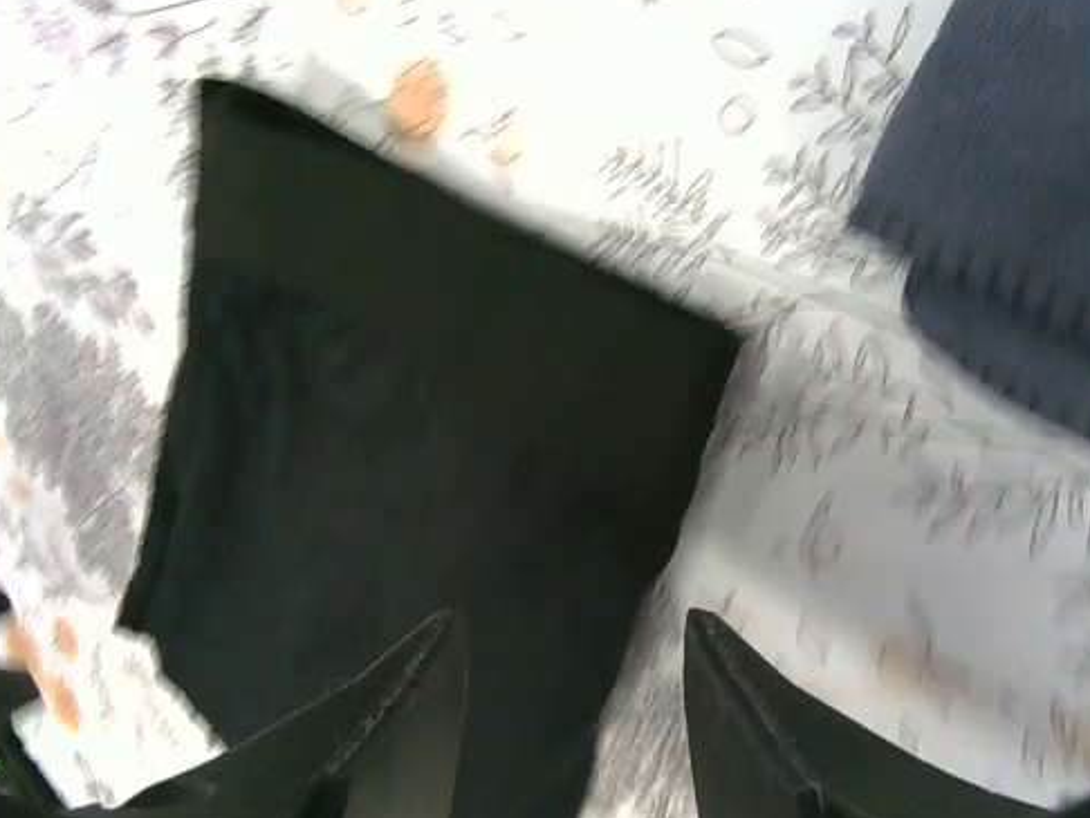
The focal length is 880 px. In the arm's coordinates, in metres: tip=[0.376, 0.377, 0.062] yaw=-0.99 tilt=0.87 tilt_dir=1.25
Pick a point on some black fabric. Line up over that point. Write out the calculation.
Black fabric: pixel (429, 413)
Where the gripper would land: (708, 568)
Gap right in the picture ~ -0.071 m
Gap up in the picture ~ 0.028 m
Picture right, in the arm's axes = (cos(yaw), sin(yaw)) = (cos(-0.99), sin(-0.99)) = (0.549, -0.836)
Picture up, in the arm's axes = (-sin(yaw), cos(yaw)) = (0.836, 0.549)
Move = gap right * picture right + gap up * picture up = -0.071 * (0.549, -0.836) + 0.028 * (0.836, 0.549) = (-0.016, 0.075) m
Goal = tip + move = (0.376, 0.377) + (-0.016, 0.075) = (0.360, 0.452) m
Distance to move = sqrt((-0.016)**2 + 0.075**2) = 0.077 m
Lined up to begin with (within 0.02 m)? 0.077 >= 0.02, so no
